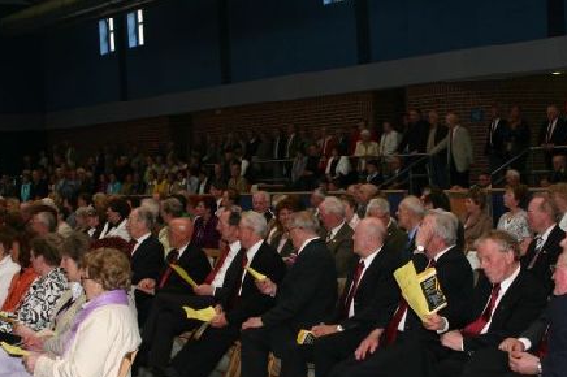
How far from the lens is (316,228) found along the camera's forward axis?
7648 millimetres

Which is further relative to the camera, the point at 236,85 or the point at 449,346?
the point at 236,85

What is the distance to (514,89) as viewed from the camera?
19.3 meters

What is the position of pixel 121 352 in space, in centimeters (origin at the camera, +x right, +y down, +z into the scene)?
(-84, 86, 558)

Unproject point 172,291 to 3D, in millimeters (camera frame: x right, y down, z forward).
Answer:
(-927, 865, 8948)

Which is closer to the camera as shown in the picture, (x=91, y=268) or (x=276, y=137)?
(x=91, y=268)

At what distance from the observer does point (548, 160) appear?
1722 centimetres

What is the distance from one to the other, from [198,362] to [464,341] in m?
2.75

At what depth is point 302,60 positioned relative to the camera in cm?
2307

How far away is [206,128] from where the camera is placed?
26.6m

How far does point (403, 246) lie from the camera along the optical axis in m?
7.76

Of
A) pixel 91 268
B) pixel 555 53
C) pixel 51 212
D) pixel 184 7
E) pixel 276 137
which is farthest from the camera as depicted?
pixel 184 7

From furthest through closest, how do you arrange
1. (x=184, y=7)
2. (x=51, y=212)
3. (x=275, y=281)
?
(x=184, y=7) → (x=51, y=212) → (x=275, y=281)

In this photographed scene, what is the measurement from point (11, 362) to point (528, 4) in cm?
1421

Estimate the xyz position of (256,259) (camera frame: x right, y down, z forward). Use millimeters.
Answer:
(-201, 540, 8121)

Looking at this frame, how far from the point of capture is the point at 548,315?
4.91 m

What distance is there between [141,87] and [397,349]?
898 inches

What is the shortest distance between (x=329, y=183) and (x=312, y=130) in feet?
12.3

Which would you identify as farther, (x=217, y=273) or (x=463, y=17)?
(x=463, y=17)

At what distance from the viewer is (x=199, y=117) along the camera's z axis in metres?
26.9

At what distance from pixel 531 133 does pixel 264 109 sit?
8368 millimetres

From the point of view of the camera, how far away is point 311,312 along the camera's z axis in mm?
7235

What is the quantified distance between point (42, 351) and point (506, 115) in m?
14.1
